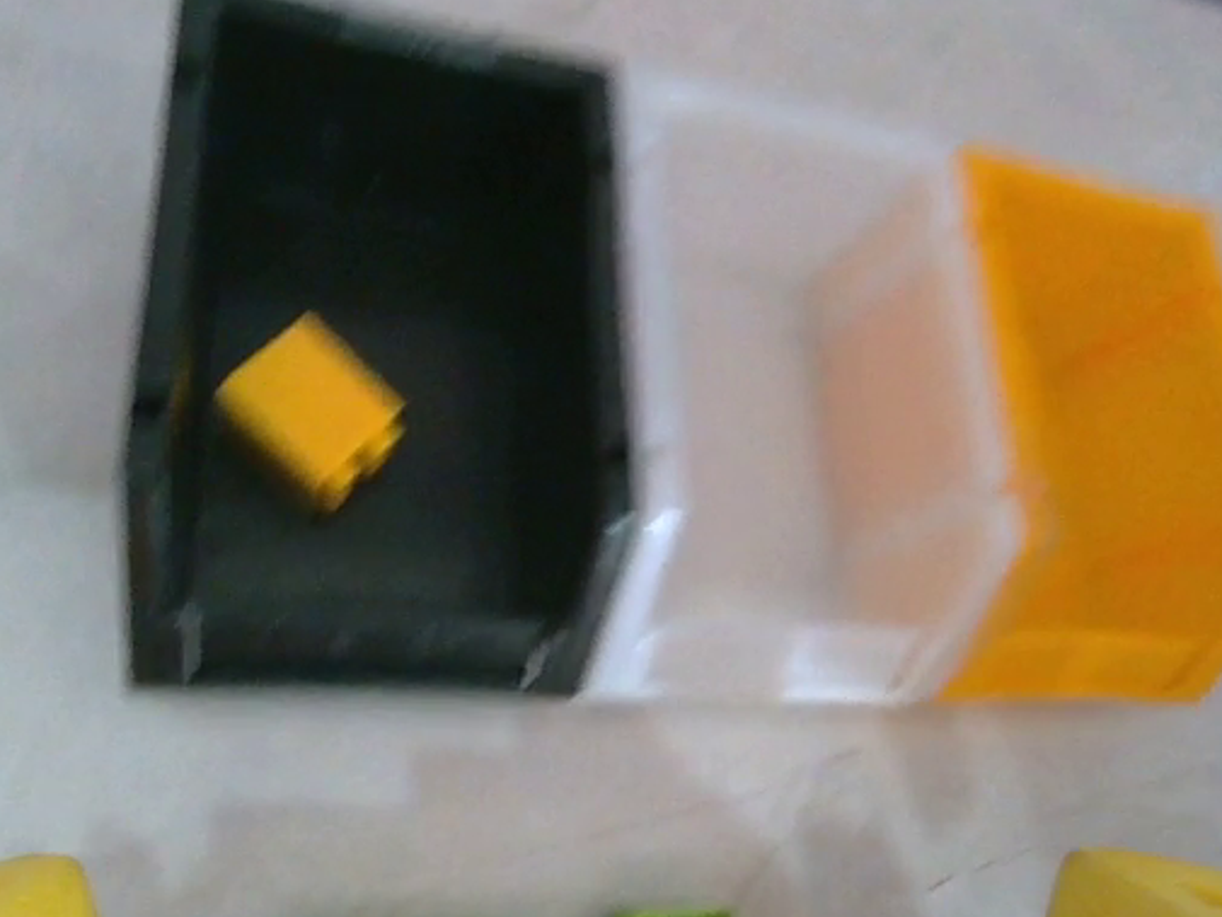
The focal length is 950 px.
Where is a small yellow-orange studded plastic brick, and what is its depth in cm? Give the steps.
Location: (303, 398)
Edge pixels: (256, 350), (376, 470)
Size in the image = sqrt((376 - 256)^2 + (470 - 350)^2) = 170 px
True size: about 4.7 cm
Distance from the camera = focal length * true size / size in the image = 950 * 4.7 / 170 = 26.3 cm
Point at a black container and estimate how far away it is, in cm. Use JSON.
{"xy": [390, 180], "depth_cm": 31.1}
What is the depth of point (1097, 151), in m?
0.468
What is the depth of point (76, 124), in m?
0.303
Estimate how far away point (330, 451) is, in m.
0.265
